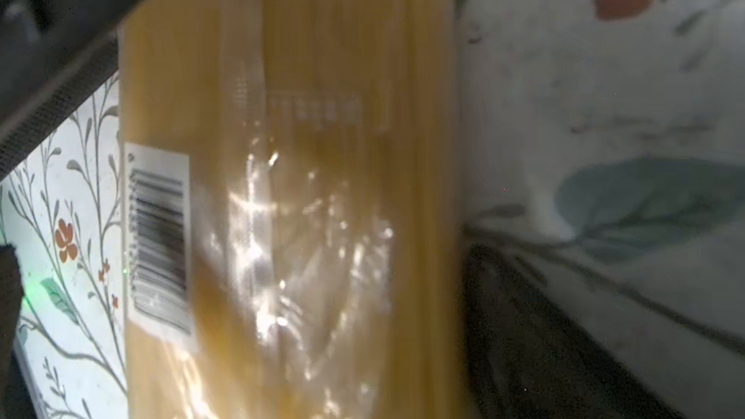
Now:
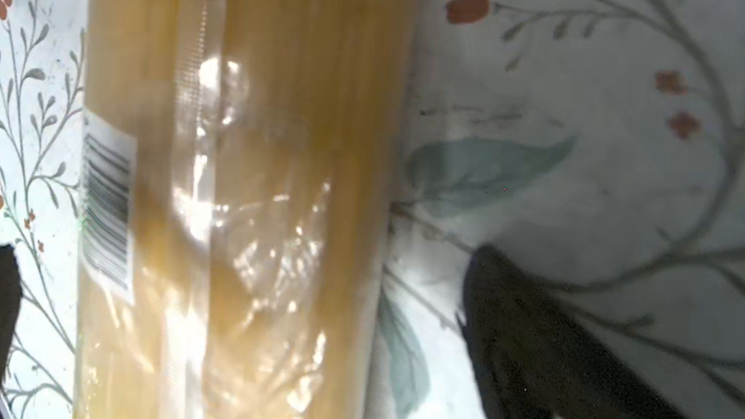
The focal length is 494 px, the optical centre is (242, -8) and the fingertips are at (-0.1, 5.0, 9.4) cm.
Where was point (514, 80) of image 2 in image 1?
[696, 82]
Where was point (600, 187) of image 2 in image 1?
out of view
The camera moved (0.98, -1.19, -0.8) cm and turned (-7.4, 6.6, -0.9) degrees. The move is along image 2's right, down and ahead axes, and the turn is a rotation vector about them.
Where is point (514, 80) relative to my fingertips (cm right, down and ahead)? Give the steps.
Same point in image 1: (696, 82)
Lens distortion: small
Corrected for the turn = (696, 82) rotated by (7.4, -6.6, 0.9) degrees = (594, 18)
Disparity in x = 594 − 514 = 80 px
Pixels from centre = 594 − 242 = 352 px
Depth = (focal length × move right − pixels from centre × move ahead) ÷ disparity = (494 × 0.98 − 352 × (-0.8)) ÷ 80 = (484.12 − (-281.6)) ÷ 80 = 765.72 ÷ 80 = 9.6 cm
Right of the camera = (x − centre x) × depth ÷ focal length = (514 − 242) × 9.6 ÷ 494 = 5.3 cm
Down from the camera = (y − centre y) × depth ÷ focal length = (80 − (-8)) × 9.6 ÷ 494 = 1.7 cm
From the fingertips = (right, down, depth) − fingertips = (5.3, 1.7, 9.6) − (-0.1, 5.0, 9.4) = (5.4, -3.3, 0.2) cm
Between the fingers? no
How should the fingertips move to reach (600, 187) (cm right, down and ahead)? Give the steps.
Same point in image 1: out of view, so can't triangulate
Depth ≈ 8.6 cm
Right of the camera ≈ 6.3 cm
Down from the camera ≈ 3.2 cm
From the fingertips = (right, down, depth) − fingertips = (6.3, 3.2, 8.6) − (-0.1, 5.0, 9.4) = (6.4, -1.8, -0.8) cm
Between the fingers? no
